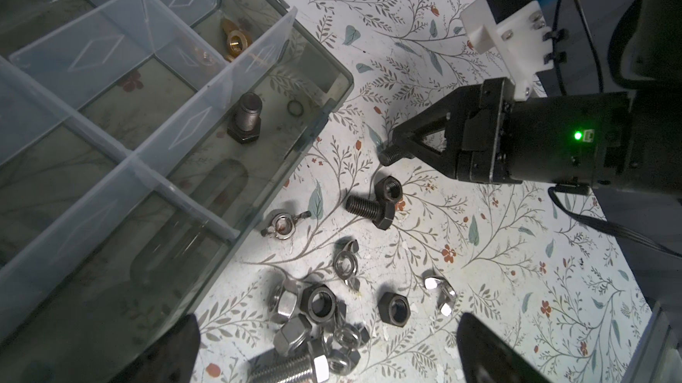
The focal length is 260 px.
Along the image's vertical axis, the brass wing nut at (234,38) is displaced from the silver screw at (285,373) in this direction: up.
Horizontally, the gripper falls on this side of the silver screw at (285,373) in the photo: right
To line the brass wing nut at (234,38) up with the gripper, the robot's other arm would have to move it in this image to the right.
